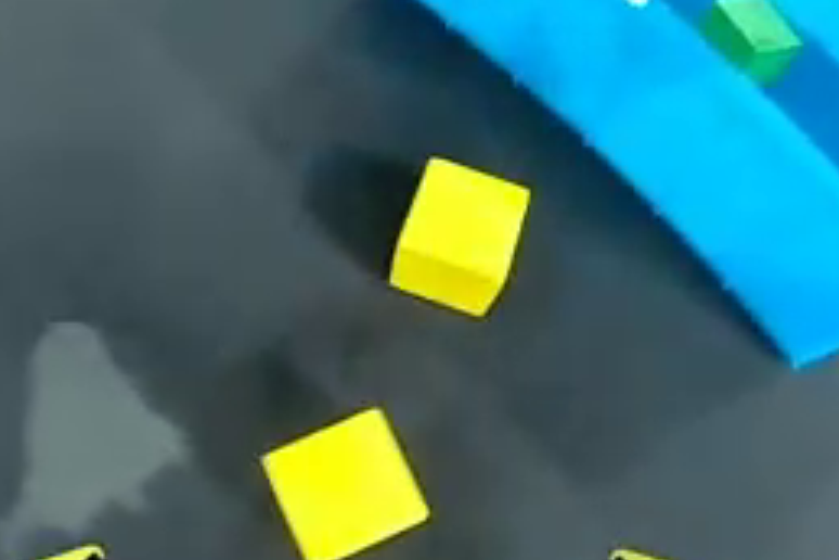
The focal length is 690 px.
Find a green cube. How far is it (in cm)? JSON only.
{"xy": [746, 27], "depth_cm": 21.2}
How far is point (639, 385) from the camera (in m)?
0.200
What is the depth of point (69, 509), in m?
0.184
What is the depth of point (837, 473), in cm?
19.1
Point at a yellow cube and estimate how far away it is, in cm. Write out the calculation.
Pixel: (463, 229)
Endpoints: (438, 300), (480, 173)
Size in the image = sqrt((480 - 438)**2 + (300 - 173)**2) = 134 px
Physical size ~ 3.8 cm
Distance = focal length * physical size / size in the image = 690 * 3.8 / 134 = 19.6 cm
